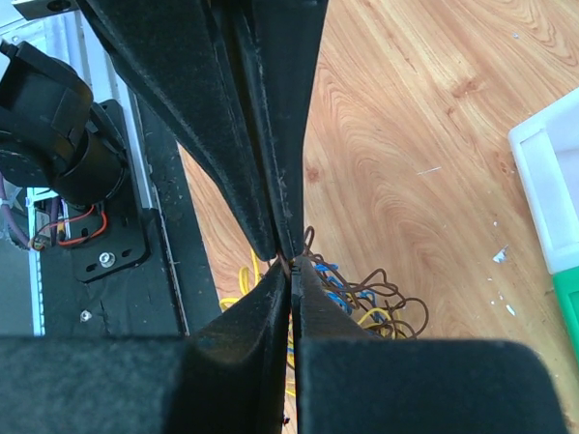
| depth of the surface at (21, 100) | 11.7 inches |
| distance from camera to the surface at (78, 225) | 16.0 inches |
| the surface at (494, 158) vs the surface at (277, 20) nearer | The surface at (277, 20) |
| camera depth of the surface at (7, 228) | 17.0 inches |
